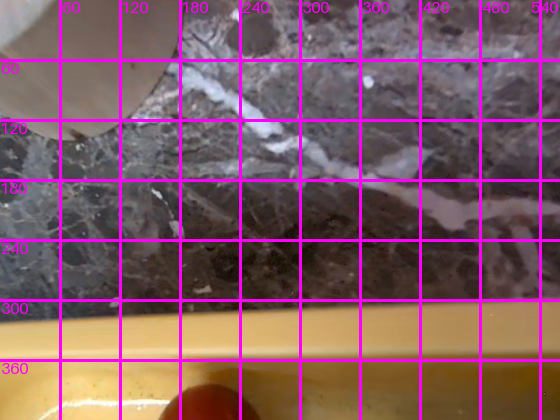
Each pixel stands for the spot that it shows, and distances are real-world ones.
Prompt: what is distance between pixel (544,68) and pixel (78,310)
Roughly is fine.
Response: Roughly 14 centimetres.

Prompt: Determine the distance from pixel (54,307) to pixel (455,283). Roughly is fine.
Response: Roughly 12 centimetres.

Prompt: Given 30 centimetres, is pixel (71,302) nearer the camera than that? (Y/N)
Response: Y.

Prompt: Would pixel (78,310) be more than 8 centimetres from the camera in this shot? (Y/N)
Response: Y.

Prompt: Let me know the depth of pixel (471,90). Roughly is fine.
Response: Roughly 14 centimetres.

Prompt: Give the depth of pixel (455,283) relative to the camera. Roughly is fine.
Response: Roughly 12 centimetres.

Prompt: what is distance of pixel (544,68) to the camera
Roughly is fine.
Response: Roughly 13 centimetres.

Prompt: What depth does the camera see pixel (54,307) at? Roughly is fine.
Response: Roughly 14 centimetres.

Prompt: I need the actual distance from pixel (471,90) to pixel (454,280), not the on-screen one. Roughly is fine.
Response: Roughly 5 centimetres.

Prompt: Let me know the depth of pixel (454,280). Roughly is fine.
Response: Roughly 12 centimetres.

